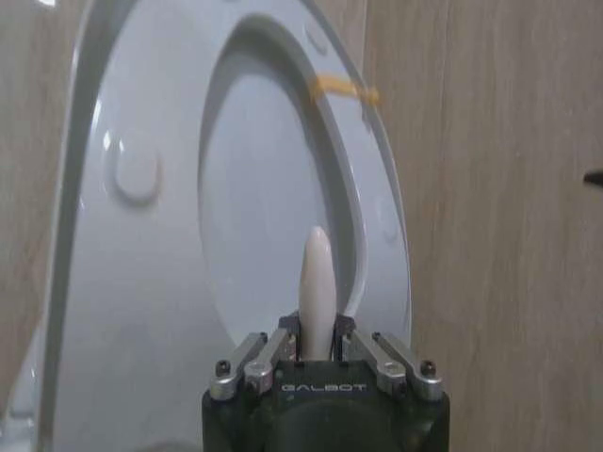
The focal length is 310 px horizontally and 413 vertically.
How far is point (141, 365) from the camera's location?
0.618 ft

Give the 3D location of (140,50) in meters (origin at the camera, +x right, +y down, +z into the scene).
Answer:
(-0.135, -0.113, 0.256)

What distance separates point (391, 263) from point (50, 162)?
1.595 ft

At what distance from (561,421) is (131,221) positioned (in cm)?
67.6

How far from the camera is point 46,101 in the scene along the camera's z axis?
1.435 ft

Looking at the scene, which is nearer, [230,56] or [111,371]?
[111,371]

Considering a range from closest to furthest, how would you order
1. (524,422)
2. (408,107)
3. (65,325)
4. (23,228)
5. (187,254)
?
(65,325), (187,254), (23,228), (524,422), (408,107)

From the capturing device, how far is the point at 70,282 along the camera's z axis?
0.174 metres

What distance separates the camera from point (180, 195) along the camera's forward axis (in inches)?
9.11

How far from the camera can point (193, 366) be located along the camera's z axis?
0.676 ft

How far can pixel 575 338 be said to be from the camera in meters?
0.503

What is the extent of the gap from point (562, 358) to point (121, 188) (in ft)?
2.198

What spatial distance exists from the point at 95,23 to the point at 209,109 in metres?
0.114

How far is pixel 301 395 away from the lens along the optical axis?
12.0 cm

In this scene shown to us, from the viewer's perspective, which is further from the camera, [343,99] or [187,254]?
[343,99]

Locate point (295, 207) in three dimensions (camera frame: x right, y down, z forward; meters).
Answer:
(-0.009, -0.022, 0.398)

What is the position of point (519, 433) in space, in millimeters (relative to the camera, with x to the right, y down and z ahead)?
(398, 279, 553)

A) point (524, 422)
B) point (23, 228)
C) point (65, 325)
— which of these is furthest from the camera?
point (524, 422)

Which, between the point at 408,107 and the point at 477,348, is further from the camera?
the point at 408,107

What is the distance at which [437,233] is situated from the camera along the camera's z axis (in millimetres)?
710

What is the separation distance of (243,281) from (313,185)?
0.466ft

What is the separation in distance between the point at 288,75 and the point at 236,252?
194 millimetres

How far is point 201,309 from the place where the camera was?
21.4 centimetres
